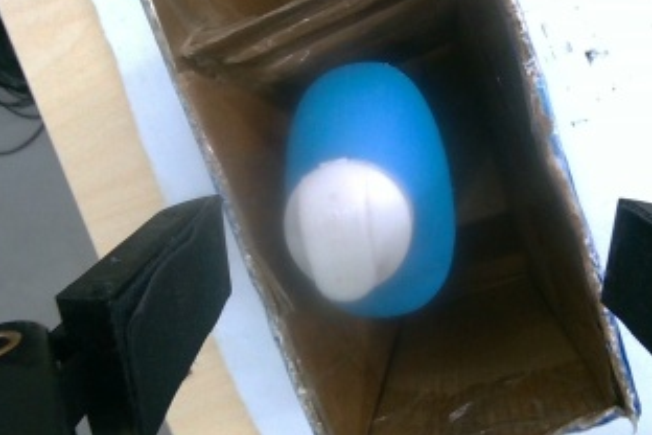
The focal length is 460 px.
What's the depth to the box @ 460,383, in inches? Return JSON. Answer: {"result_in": 7.4}
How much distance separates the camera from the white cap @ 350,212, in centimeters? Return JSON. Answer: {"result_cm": 10.6}
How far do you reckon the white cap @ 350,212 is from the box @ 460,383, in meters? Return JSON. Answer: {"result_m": 0.121}
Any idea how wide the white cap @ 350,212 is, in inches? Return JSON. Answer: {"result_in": 1.2}
